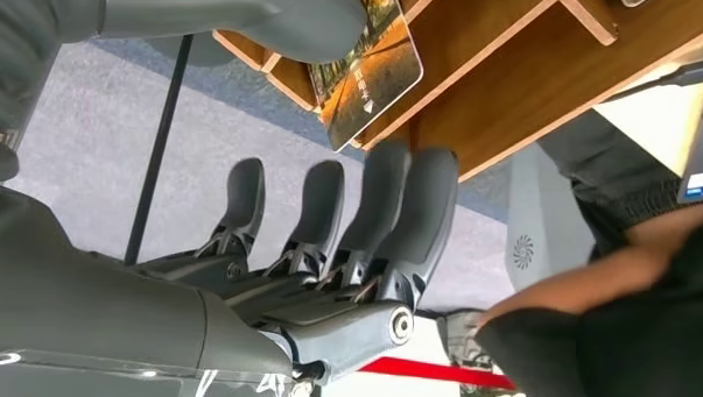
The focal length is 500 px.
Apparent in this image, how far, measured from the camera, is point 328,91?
0.617 feet

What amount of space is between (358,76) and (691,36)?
0.098m

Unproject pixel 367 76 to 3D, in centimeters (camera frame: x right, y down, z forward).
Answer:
(0.6, -4.2, 17.1)

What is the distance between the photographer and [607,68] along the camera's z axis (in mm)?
148

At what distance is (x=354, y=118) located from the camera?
0.584 feet

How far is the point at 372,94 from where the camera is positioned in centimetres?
17.0

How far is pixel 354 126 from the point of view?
0.179 meters

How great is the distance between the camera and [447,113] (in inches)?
8.07

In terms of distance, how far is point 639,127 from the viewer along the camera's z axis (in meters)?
0.388

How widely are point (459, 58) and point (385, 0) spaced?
1.22 inches

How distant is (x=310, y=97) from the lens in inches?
7.84

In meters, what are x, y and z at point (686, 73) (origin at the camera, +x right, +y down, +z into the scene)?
(0.217, -0.081, 0.319)

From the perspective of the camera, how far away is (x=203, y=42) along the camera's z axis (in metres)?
1.657

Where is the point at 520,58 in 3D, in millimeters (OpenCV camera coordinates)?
(61, -50, 179)

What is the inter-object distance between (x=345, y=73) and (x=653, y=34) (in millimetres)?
96
